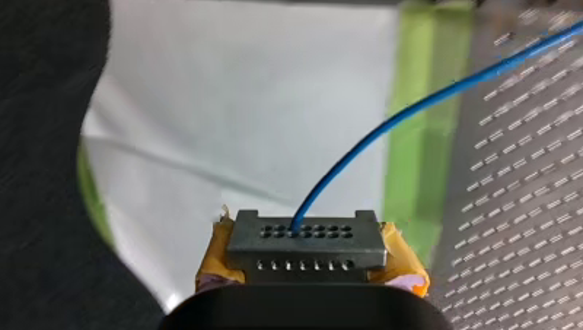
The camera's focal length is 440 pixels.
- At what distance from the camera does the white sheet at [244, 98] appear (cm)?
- Around 41.6 cm
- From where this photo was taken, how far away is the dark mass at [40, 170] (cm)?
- Around 50.3 cm
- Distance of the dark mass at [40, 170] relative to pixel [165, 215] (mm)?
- Around 146 mm
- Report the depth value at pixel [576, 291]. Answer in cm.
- Around 35.9 cm
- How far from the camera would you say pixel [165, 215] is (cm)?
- Around 54.8 cm
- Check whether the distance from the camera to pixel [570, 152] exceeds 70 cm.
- No
